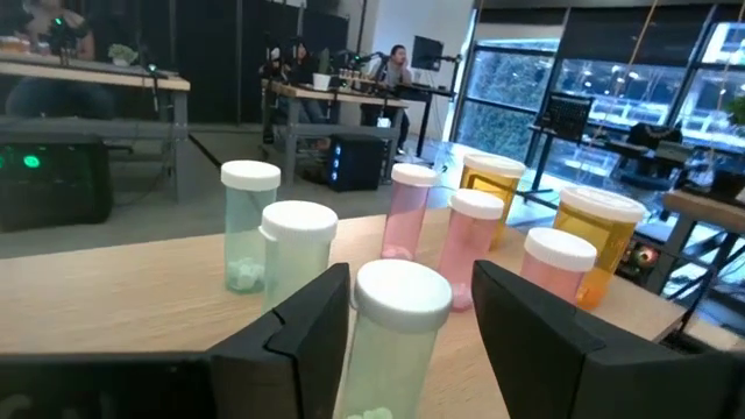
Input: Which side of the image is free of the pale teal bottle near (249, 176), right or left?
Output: Right.
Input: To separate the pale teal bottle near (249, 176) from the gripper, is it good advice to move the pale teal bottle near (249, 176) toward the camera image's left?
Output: Yes.
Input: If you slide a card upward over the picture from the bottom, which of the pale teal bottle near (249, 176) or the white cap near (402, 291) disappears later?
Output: The pale teal bottle.
